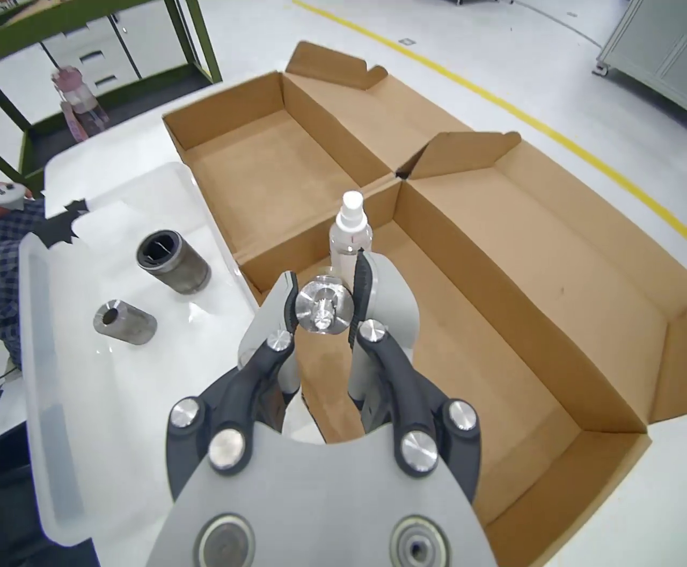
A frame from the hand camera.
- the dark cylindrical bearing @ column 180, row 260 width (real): 5.0 centimeters
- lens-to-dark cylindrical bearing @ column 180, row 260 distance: 27.3 centimeters
